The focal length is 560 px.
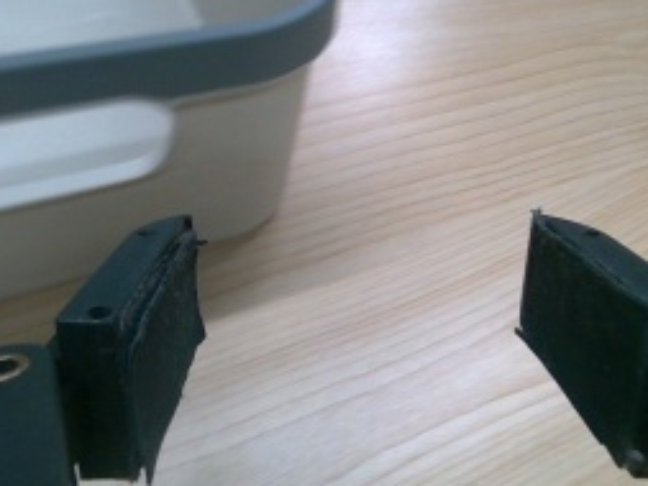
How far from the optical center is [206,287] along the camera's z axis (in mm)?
182

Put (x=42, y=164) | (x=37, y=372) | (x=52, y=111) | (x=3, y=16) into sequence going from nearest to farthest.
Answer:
(x=37, y=372) < (x=52, y=111) < (x=42, y=164) < (x=3, y=16)

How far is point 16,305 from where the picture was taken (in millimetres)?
167

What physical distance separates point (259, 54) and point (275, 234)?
0.086 meters

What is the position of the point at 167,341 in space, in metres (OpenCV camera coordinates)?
(-0.024, 0.015, 0.084)

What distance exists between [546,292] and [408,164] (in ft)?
0.460

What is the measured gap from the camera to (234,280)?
0.185 meters

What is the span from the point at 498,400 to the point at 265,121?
109mm

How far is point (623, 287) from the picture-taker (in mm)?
76

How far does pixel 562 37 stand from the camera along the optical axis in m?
0.306

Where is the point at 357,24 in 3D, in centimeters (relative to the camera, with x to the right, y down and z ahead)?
(1.7, -11.5, 28.7)

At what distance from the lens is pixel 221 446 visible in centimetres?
15.3

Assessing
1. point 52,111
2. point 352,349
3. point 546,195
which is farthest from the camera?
point 546,195

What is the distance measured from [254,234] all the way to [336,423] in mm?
71

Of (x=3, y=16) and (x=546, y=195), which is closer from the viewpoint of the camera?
(x=546, y=195)

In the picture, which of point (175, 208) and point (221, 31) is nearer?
point (221, 31)

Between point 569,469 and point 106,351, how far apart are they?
0.478ft

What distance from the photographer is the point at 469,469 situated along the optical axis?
15.9 centimetres

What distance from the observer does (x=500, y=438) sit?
16.6 centimetres

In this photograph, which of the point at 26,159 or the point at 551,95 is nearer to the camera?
the point at 26,159

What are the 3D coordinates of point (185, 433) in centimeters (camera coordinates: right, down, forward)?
(-3.8, 5.3, 15.4)

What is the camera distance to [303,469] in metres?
0.152

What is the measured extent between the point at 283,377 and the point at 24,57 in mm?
109
